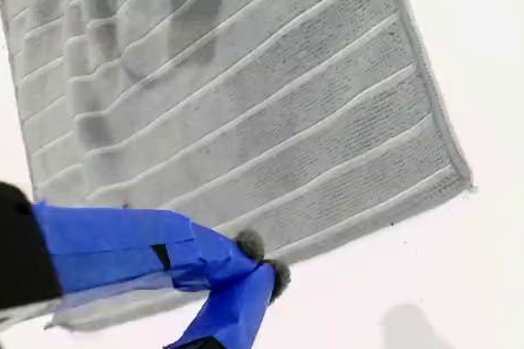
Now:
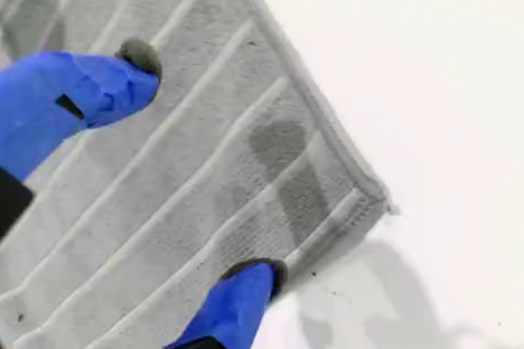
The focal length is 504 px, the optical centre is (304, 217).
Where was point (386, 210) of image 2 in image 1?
[468, 187]
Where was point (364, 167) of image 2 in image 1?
[458, 150]
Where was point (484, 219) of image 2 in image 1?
out of view
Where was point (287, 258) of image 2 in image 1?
[372, 208]
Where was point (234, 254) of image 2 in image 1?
[331, 195]
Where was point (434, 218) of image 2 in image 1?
[504, 201]
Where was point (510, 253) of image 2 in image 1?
out of view
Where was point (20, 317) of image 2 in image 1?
[126, 206]
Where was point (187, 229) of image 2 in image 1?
[295, 168]
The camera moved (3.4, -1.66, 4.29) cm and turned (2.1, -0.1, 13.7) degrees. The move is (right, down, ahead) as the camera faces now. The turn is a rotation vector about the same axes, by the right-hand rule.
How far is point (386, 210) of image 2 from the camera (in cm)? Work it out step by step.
Same point in image 1: (468, 187)
Lens distortion: small
With the camera's turn undone = (468, 187) rotated by (-2.1, 0.1, -13.7) degrees = (459, 167)
Disparity in x = 459 − 386 = 73 px
Pixels from centre = 459 − 304 = 155 px
Depth = (focal length × move right − pixels from centre × move ahead) ÷ disparity = (504 × 3.4 − 155 × 4.29) ÷ 73 = (1713.6 − 664.95) ÷ 73 = 1048.65 ÷ 73 = 14.4 cm
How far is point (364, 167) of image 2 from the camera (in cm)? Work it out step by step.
Same point in image 1: (458, 150)
Lens distortion: small
With the camera's turn undone = (458, 150) rotated by (-2.1, 0.1, -13.7) degrees = (440, 134)
Disparity in x = 440 − 364 = 76 px
Pixels from centre = 440 − 304 = 136 px
Depth = (focal length × move right − pixels from centre × move ahead) ÷ disparity = (504 × 3.4 − 136 × 4.29) ÷ 76 = (1713.6 − 583.44) ÷ 76 = 1130.16 ÷ 76 = 14.9 cm
